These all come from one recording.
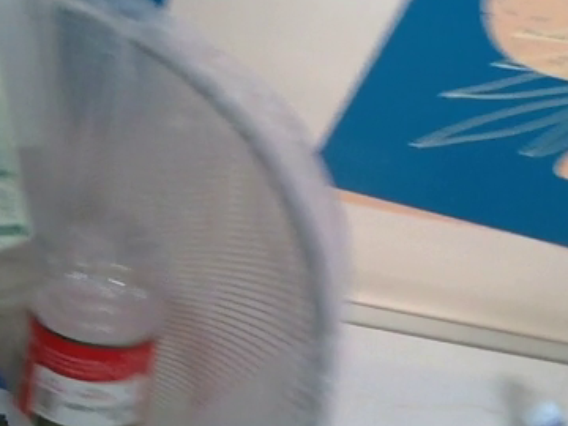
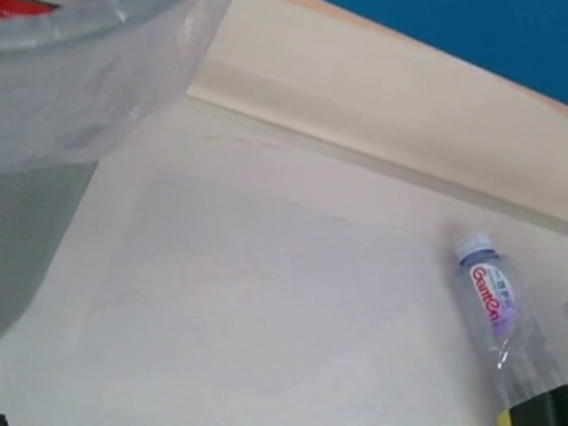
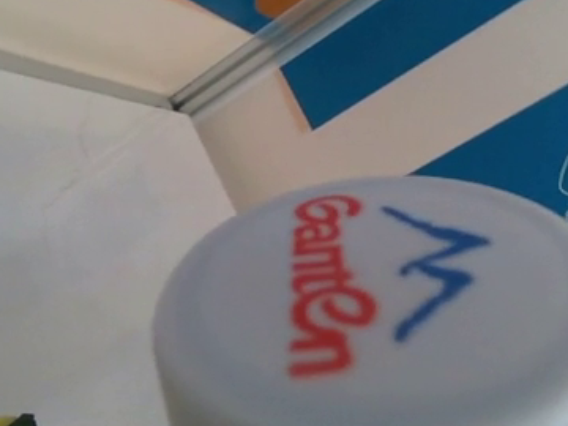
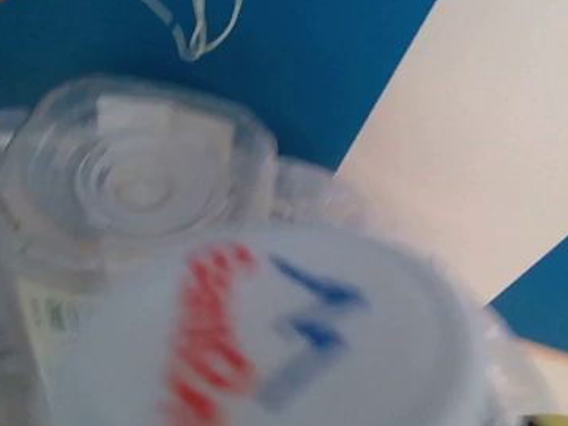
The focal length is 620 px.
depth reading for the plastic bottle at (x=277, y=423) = 7.3 cm
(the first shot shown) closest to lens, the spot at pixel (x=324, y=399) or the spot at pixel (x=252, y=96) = the spot at pixel (x=324, y=399)
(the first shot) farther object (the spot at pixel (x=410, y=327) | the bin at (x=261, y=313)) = the spot at pixel (x=410, y=327)
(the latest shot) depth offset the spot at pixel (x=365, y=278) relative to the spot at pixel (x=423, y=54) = -15.8 cm
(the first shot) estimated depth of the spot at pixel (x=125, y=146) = 27.3 cm
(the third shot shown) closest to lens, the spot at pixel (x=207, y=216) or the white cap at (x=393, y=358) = the white cap at (x=393, y=358)
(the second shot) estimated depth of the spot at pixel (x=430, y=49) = 52.3 cm
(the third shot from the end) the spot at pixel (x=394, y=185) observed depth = 60.2 cm
